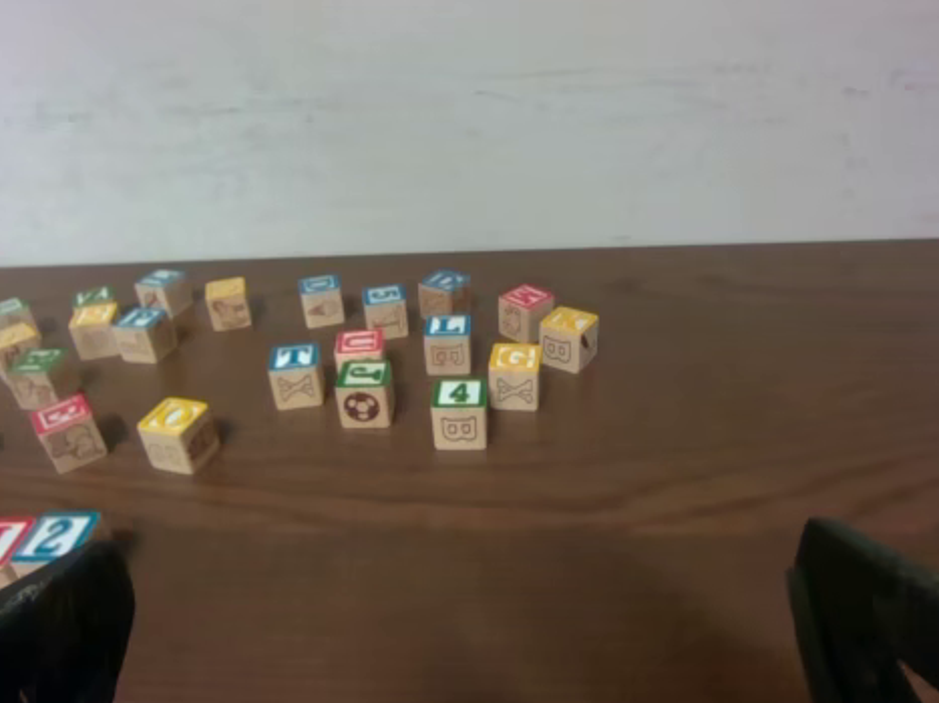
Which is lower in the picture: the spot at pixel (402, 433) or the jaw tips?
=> The jaw tips.
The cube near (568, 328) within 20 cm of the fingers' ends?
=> No.
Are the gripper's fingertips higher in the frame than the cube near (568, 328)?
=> No.
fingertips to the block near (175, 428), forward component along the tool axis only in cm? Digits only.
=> 23.7
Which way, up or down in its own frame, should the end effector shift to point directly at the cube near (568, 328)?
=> down
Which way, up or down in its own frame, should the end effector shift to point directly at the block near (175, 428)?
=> down
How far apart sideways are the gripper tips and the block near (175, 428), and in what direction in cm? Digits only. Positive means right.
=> -15.2
